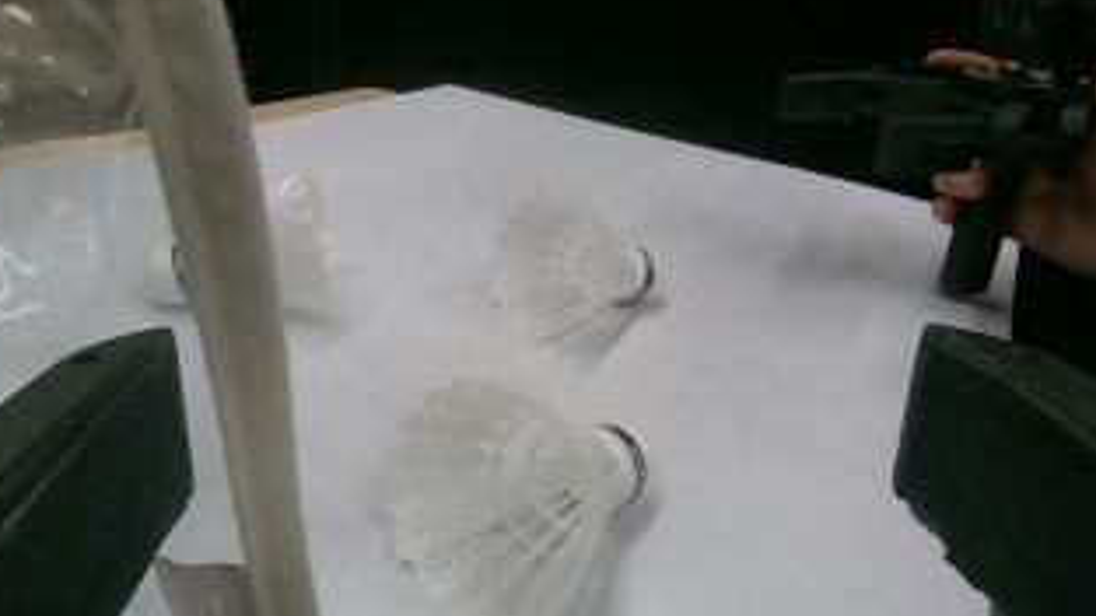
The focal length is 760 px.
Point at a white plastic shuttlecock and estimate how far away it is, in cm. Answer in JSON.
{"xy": [565, 267], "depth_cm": 35.2}
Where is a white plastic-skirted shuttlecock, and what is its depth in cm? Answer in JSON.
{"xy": [309, 281], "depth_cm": 30.0}
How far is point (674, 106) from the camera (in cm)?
87.4
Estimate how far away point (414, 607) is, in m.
0.198
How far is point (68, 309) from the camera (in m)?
0.310
